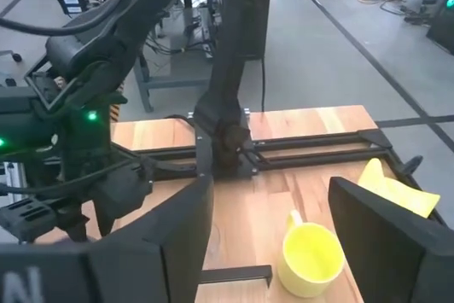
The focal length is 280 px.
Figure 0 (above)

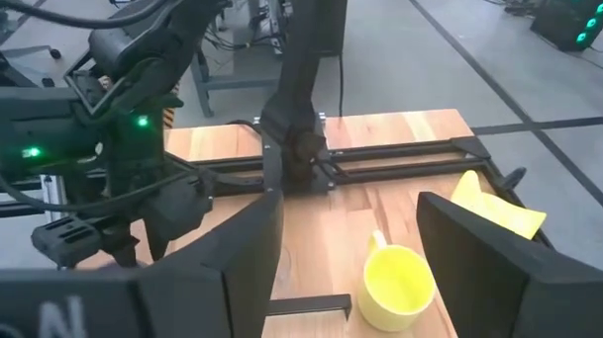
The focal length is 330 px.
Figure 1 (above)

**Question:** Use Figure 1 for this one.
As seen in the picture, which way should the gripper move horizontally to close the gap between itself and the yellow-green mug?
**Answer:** right

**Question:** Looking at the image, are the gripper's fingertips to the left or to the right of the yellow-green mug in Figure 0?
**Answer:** left

